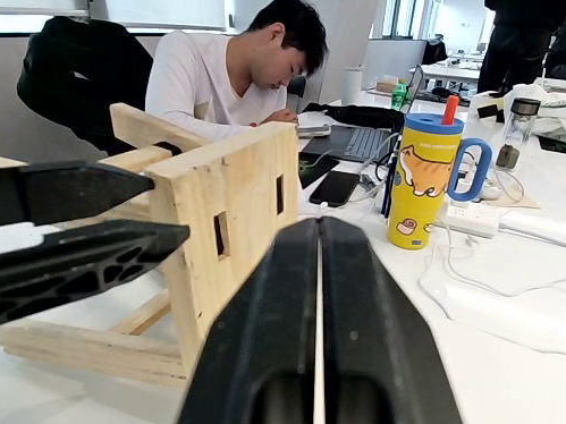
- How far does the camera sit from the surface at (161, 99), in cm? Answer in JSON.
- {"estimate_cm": 92.4}
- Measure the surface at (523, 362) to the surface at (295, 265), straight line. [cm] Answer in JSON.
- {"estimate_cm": 42.0}
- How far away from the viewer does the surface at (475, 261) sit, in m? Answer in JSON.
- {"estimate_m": 0.533}
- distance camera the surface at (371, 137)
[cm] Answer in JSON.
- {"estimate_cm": 112.6}
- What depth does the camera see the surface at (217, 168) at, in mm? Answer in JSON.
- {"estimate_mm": 219}
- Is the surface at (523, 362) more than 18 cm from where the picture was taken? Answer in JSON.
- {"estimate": true}
